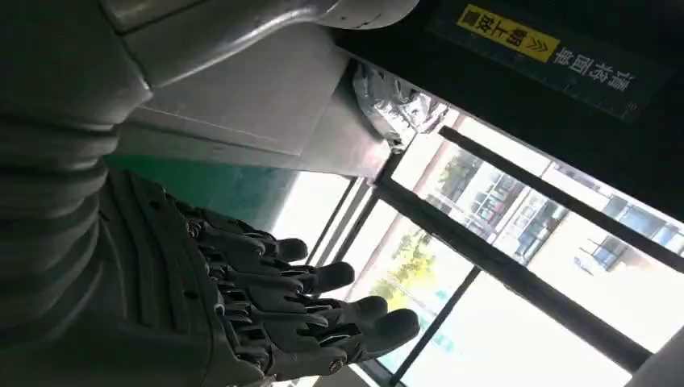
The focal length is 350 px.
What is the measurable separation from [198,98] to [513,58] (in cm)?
28.5

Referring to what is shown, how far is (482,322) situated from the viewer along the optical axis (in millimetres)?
2799

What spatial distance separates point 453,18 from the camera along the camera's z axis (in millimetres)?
345

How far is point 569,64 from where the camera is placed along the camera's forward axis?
30.0 cm

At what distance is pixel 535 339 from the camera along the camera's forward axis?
2.618 meters

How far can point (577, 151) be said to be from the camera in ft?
0.967

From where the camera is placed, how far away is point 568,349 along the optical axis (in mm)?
2516

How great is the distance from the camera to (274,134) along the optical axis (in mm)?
410

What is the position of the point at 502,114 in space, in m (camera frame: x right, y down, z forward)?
(0.148, -0.075, 0.322)

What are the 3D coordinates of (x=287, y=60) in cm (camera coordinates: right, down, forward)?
(-5.6, -13.9, 35.5)

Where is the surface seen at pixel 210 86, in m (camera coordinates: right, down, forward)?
(-0.114, -0.094, 0.299)

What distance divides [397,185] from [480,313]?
1267 millimetres

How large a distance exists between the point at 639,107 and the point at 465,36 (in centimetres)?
15.8

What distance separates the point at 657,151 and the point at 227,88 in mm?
361

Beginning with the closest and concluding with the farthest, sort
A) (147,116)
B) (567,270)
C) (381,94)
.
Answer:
(147,116), (381,94), (567,270)

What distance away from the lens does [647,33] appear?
27.8 cm

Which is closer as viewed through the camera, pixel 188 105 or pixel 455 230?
pixel 188 105

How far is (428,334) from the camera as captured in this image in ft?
9.737

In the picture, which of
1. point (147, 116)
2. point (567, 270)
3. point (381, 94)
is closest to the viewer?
point (147, 116)

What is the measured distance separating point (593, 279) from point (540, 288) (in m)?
0.362

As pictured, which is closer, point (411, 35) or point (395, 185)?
point (411, 35)

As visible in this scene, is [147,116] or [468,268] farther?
[468,268]

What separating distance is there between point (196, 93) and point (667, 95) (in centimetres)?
37.8
